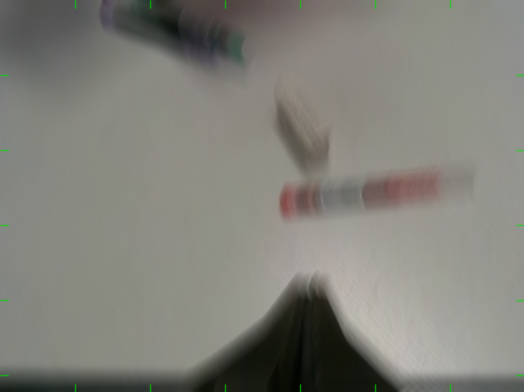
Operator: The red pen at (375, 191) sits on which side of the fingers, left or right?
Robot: Right
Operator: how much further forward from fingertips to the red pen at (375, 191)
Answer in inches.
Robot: About 6.7 inches
